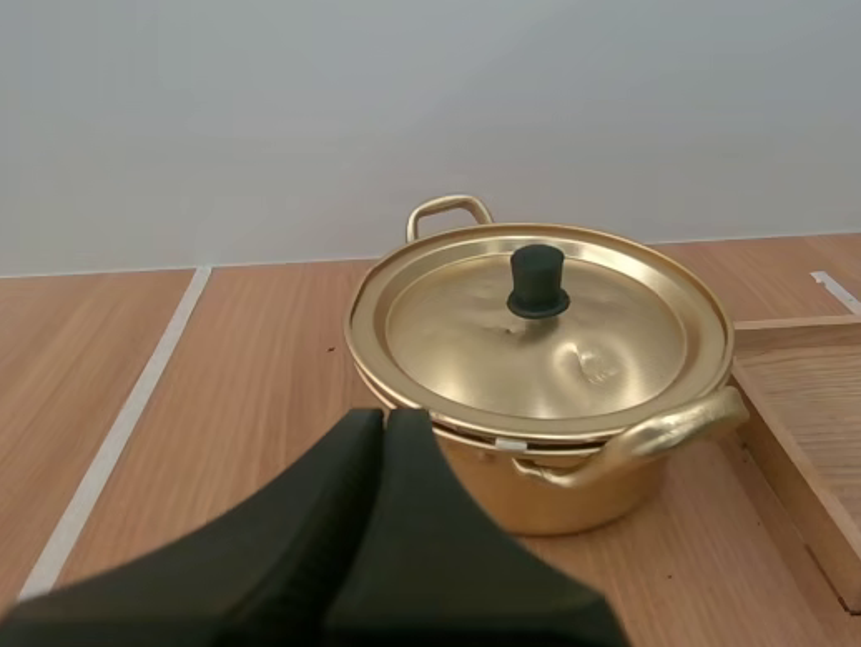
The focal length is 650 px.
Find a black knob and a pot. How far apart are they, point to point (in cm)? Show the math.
Black knob: pixel (536, 300), depth ≈ 28.1 cm
Pot: pixel (565, 355), depth ≈ 26.2 cm
Gap across the image ≈ 2.3 cm
Depth gap = 28.1 - 26.2 = 1.9 cm
Total distance = √(gap across the image² + depth gap²) = √(2.3² + 1.9²) = 3.0 cm
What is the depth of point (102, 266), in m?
0.492
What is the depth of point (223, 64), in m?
0.425
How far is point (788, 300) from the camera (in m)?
0.434
